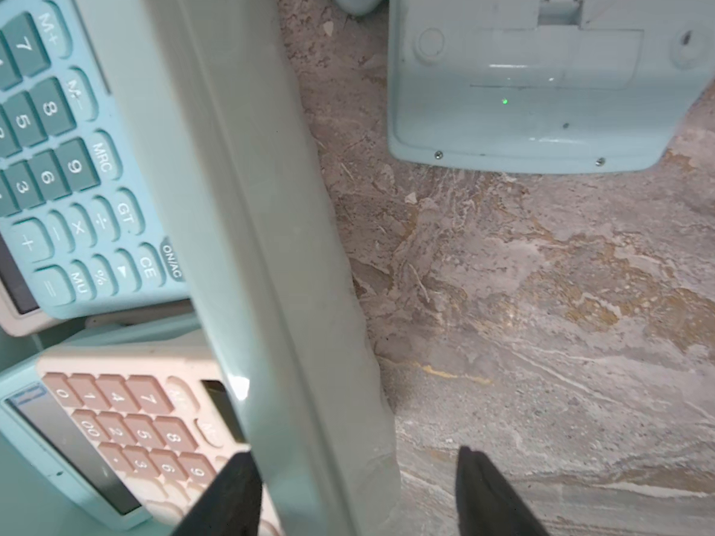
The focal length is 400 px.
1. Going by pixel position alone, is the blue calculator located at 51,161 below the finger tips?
no
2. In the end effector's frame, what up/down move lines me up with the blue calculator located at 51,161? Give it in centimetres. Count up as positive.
4.1
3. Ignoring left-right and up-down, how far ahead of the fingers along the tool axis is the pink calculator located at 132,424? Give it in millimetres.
58
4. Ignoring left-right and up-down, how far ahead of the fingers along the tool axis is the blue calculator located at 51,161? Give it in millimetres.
100
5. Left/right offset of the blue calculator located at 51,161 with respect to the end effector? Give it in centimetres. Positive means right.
-13.0
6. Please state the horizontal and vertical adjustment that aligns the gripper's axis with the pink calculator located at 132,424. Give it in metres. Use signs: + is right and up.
(-0.098, -0.053)
